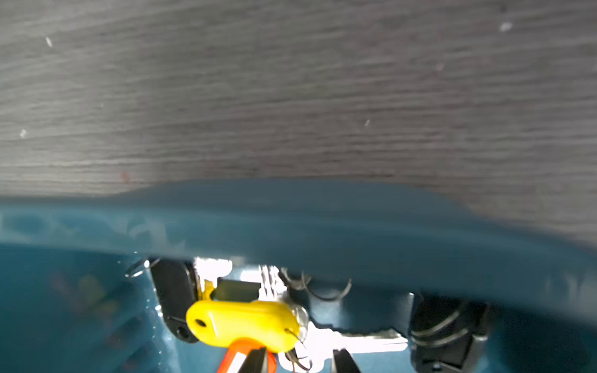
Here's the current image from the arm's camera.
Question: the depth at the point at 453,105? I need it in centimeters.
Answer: The camera sees the point at 453,105 at a depth of 7.5 centimeters.

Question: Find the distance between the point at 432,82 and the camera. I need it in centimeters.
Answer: The camera sees the point at 432,82 at a depth of 7.6 centimeters.

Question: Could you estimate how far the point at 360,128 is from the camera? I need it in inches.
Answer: The camera sees the point at 360,128 at a depth of 3.3 inches.

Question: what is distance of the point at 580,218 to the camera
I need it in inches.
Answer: The point at 580,218 is at a depth of 2.9 inches.

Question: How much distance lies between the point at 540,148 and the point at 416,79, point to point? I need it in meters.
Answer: The vector from the point at 540,148 to the point at 416,79 has a length of 0.038 meters.

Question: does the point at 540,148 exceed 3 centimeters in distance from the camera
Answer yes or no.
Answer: Yes

